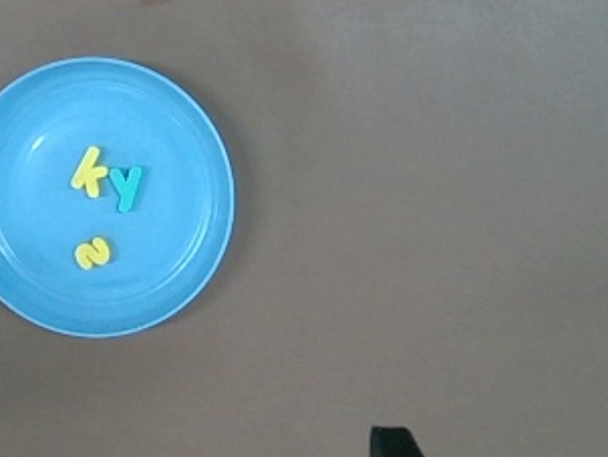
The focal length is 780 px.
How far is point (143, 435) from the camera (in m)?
0.583
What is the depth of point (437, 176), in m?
0.562
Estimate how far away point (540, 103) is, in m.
0.555
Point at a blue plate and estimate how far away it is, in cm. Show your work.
Position in the image: (21, 212)
Edge pixels: (93, 59), (93, 337)
Apparent size = 337 - 59 = 278 px
Real size ≈ 19.7 cm
Distance from the camera = focal length * real size / apparent size = 780 * 19.7 / 278 = 55.3 cm
